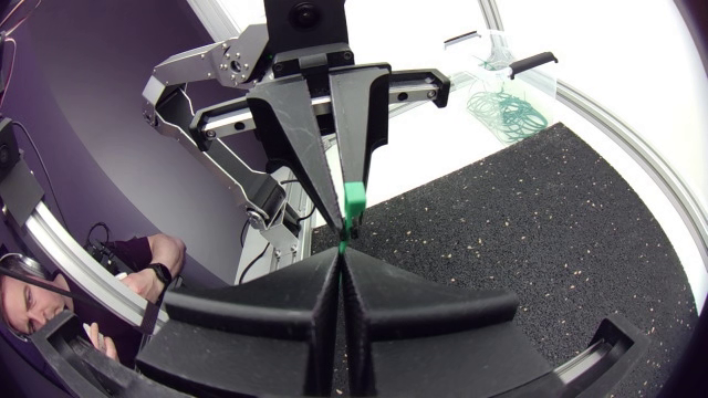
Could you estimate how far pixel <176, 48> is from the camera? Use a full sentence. Looking through the camera, pixel <176, 48> is about 168.9 centimeters away.
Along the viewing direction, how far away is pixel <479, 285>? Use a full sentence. Measured from the camera, pixel <479, 285> is 27.6 centimeters away.
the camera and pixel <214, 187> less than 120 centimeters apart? no
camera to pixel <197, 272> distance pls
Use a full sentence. Measured from the camera, pixel <197, 272> is 136.5 centimeters away.
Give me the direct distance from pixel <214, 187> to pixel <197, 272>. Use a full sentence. From pixel <214, 187> to pixel <197, 272> it is 66.2 centimeters.
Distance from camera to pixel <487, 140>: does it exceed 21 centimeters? yes
